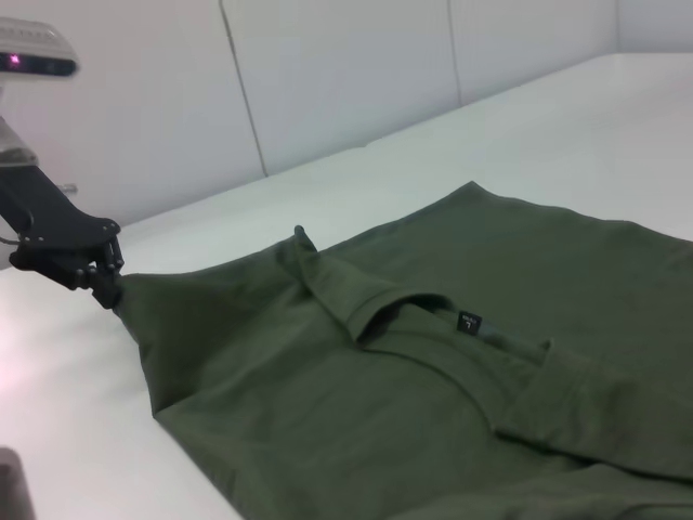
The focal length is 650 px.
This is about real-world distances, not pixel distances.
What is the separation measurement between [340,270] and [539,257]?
0.568 feet

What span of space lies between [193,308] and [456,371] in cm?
22.4

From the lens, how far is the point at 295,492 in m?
0.37

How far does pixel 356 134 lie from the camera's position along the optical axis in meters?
1.06

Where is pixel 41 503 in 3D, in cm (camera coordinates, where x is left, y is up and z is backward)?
(19.4, -15.0, -41.2)

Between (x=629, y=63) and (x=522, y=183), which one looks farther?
(x=629, y=63)

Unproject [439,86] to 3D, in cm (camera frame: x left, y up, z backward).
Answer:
(-14.7, 29.9, -112.1)

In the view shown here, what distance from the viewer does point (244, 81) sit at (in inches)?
37.24

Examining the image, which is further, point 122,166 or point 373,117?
point 373,117

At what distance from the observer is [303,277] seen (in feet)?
1.98

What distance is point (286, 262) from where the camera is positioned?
63.7 cm

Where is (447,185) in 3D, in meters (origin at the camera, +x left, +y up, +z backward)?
(-0.114, 0.092, -0.789)

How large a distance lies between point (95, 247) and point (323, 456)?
0.28 m

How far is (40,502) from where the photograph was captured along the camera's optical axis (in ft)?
1.36

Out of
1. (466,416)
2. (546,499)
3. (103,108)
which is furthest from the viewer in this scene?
(103,108)

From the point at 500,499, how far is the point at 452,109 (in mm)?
911

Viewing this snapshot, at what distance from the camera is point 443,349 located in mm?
464

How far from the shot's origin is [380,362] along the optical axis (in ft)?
1.54

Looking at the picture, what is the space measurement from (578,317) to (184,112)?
25.45 inches

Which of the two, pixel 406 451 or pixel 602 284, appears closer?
pixel 406 451

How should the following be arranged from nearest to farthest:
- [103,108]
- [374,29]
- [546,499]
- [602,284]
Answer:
1. [546,499]
2. [602,284]
3. [103,108]
4. [374,29]

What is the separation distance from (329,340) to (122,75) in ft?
1.79

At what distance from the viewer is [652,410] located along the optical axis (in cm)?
36.3
